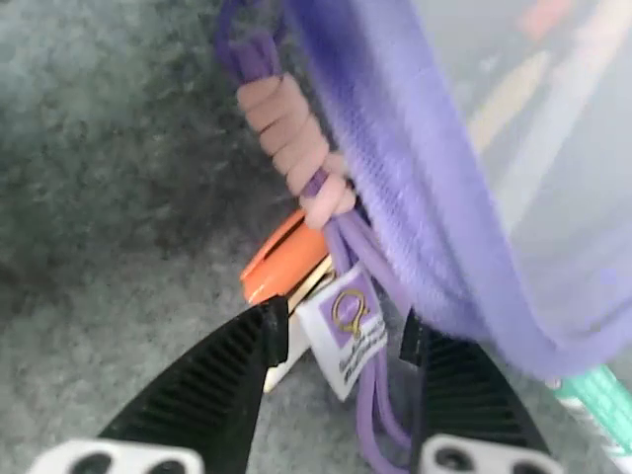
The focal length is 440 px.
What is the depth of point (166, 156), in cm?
13.7
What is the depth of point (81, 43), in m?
0.132
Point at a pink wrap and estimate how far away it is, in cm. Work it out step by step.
Pixel: (291, 133)
Endpoints: (260, 80), (337, 212)
Size in the image = √((337 − 260)² + (212 − 80)²) = 153 px
Physical size ≈ 4.3 cm
Distance = focal length × physical size / size in the image = 440 × 4.3 / 153 = 12.4 cm
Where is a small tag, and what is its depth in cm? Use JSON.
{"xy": [346, 325], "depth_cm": 13.0}
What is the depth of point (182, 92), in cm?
13.6
